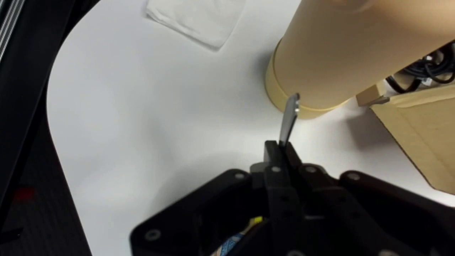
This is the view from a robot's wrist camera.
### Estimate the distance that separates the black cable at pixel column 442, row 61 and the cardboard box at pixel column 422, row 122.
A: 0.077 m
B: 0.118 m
B

